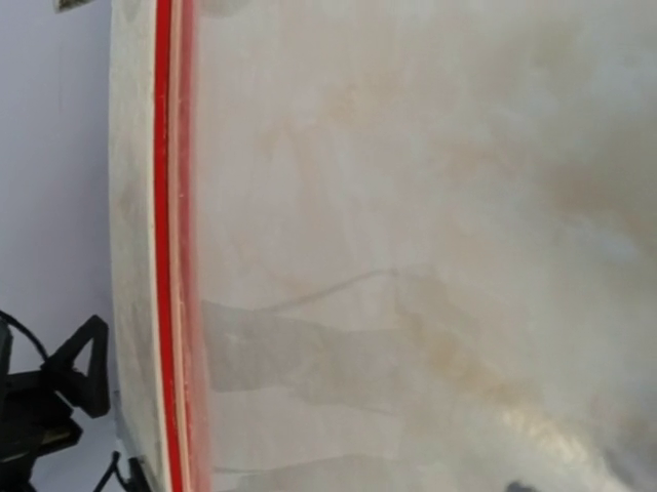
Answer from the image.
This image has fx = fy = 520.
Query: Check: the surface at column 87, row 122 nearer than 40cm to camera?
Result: Nope
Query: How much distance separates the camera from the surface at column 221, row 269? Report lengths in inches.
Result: I'd estimate 10.4in.
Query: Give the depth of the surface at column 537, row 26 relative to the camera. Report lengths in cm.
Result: 9.9cm.
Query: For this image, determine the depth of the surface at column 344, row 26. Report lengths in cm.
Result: That's 15.5cm.
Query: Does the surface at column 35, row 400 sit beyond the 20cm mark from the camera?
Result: Yep
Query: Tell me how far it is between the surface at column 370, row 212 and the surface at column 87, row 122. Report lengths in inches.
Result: Close to 19.8in.
